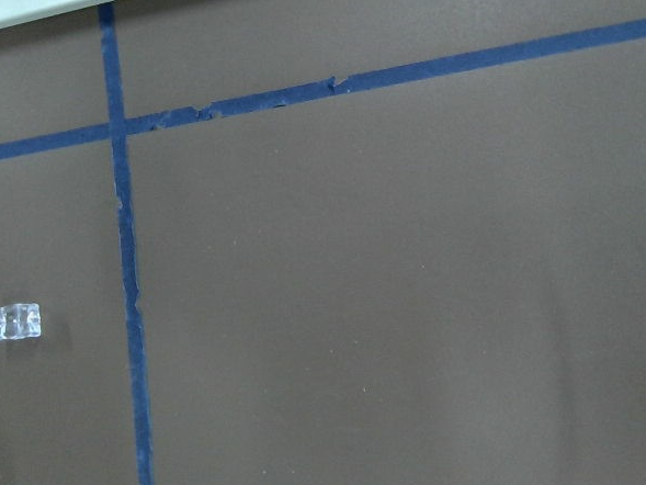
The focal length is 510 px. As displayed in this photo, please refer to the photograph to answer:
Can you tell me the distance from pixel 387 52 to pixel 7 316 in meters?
0.269

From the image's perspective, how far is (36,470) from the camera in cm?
29.3

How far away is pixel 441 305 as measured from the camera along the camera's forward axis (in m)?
0.265

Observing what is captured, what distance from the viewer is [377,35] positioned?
0.281 meters

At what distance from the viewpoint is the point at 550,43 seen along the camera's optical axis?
266 millimetres

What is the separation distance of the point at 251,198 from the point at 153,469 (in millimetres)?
159

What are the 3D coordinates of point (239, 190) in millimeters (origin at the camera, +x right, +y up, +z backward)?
(-47, 29, -287)

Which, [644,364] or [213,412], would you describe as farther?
[213,412]

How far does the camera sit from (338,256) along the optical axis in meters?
0.275

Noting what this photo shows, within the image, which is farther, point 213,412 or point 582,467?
point 213,412

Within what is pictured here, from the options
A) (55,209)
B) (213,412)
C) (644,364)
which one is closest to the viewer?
(644,364)

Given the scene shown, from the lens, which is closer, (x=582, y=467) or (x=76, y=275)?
(x=582, y=467)

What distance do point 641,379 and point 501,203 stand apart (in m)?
0.109

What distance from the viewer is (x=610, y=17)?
0.859 feet

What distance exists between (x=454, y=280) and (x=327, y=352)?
7.8cm

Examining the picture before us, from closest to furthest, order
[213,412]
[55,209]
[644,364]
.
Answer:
[644,364], [213,412], [55,209]

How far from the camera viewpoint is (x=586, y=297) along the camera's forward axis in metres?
0.254

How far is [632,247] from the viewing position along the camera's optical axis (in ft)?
0.828

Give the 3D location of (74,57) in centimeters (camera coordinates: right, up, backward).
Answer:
(-15.2, 11.3, -31.0)

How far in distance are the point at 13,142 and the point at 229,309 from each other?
0.172m

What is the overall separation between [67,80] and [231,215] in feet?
0.445

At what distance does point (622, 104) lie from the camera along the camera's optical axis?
0.258 metres

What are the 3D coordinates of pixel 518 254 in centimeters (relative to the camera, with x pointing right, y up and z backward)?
(10.1, -0.6, -26.1)
